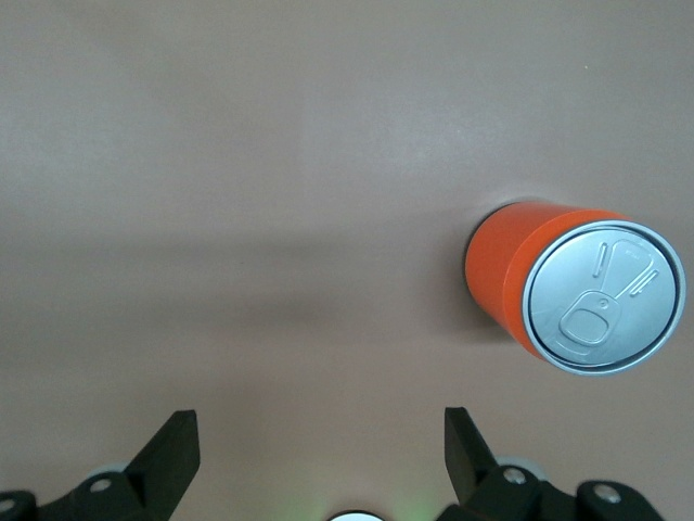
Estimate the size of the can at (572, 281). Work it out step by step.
Actual size: about 25.2 cm
Edge pixels: (475, 233), (673, 332)
Apparent size = sqrt((673 - 475)^2 + (332 - 233)^2) = 221 px
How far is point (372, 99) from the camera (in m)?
0.58
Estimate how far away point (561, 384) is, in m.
0.66
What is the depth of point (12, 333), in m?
0.67
